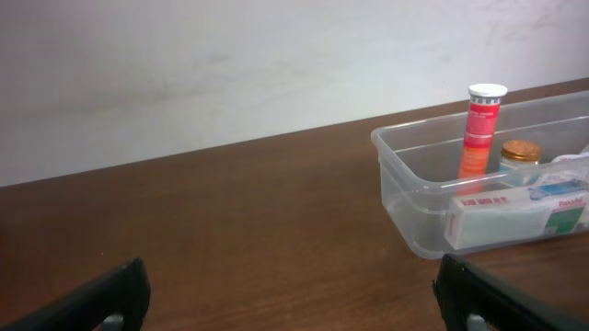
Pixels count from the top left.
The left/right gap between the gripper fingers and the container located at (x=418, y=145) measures 6 inches to the right.
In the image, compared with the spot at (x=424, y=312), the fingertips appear higher.
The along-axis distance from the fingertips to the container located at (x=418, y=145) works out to 11 inches.
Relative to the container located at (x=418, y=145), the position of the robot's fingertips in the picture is lower.
